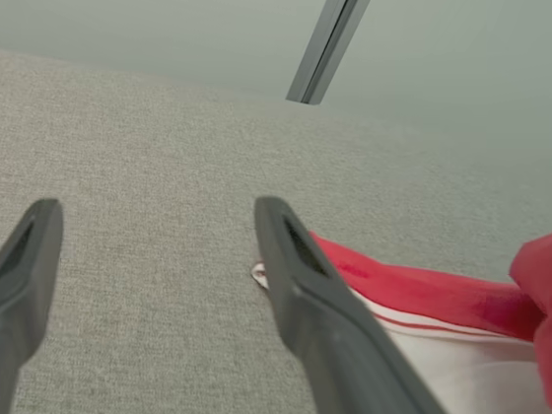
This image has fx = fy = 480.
what depth is the point at (20, 145) at
Answer in a sentence.
It's roughly 28.3 cm from the lens.
Work out how far the point at (33, 189) is from the camera's viewpoint. Answer in a sentence.
It's 25.7 cm away.
Report the depth value at the point at (89, 321). Answer in a sentence.
It's roughly 20.9 cm from the lens.
Could you check which is nearer to the camera, the point at (168, 45) or the point at (95, 310)? Answer in a sentence.
The point at (95, 310) is nearer.
I wonder if the point at (339, 135) is further away from the camera than the point at (541, 288). Return a boolean.
true
